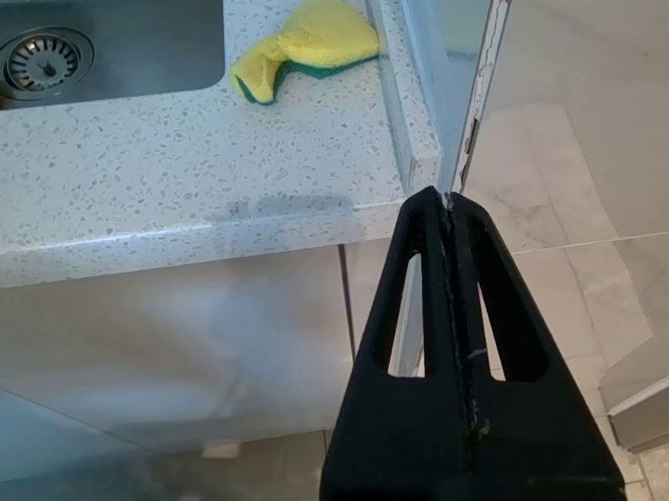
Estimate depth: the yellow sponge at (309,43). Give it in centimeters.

35.4 cm

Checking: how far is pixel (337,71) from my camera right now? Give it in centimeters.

36.8 cm

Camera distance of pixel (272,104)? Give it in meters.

0.359 m

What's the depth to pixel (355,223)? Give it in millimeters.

332 mm

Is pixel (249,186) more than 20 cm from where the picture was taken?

yes

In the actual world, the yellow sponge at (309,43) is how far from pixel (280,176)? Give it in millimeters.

91 mm

